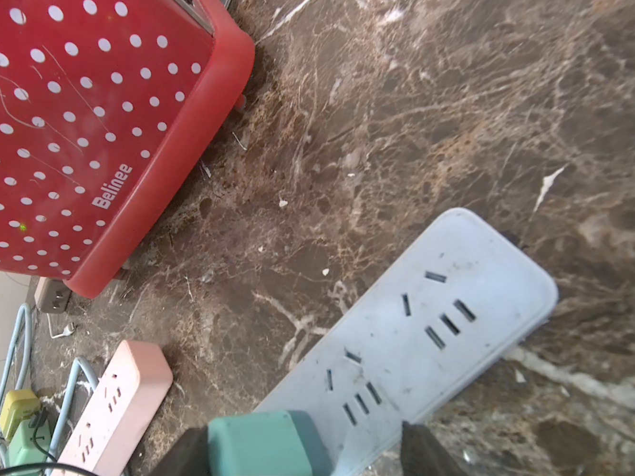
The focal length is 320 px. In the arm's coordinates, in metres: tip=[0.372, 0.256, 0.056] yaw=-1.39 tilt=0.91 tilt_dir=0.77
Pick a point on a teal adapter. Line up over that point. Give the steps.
Teal adapter: at (262, 448)
Where the gripper would land: (358, 425)
Gap right in the image ≈ -0.018 m
Gap up in the image ≈ -0.003 m
Image right, in the arm's axes = (cos(yaw), sin(yaw)) = (cos(-1.39), sin(-1.39)) = (0.180, -0.984)
Image up, in the arm's axes = (-sin(yaw), cos(yaw)) = (0.984, 0.180)
Move = gap right × image right + gap up × image up = -0.018 × (0.180, -0.984) + (-0.003) × (0.984, 0.180) = (-0.006, 0.017) m
New position = tip + move = (0.372, 0.256) + (-0.006, 0.017) = (0.366, 0.273) m
Length of the move = √((-0.006)² + 0.017²) = 0.018 m
Lined up to begin with (within 0.02 m)? 0.018 < 0.02, so yes
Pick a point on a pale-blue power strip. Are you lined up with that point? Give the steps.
Pale-blue power strip: at (420, 323)
Where the gripper would land: (358, 425)
Gap right in the image ≈ 0.026 m
Gap up in the image ≈ 0.034 m
Image right, in the arm's axes = (cos(yaw), sin(yaw)) = (cos(-1.39), sin(-1.39)) = (0.180, -0.984)
Image up, in the arm's axes = (-sin(yaw), cos(yaw)) = (0.984, 0.180)
Move = gap right × image right + gap up × image up = 0.026 × (0.180, -0.984) + 0.034 × (0.984, 0.180) = (0.038, -0.019) m
New position = tip + move = (0.372, 0.256) + (0.038, -0.019) = (0.410, 0.237) m
Length of the move = √(0.038² + (-0.019)²) = 0.042 m
Lined up (within 0.02 m)? 0.042 ≥ 0.02, so no
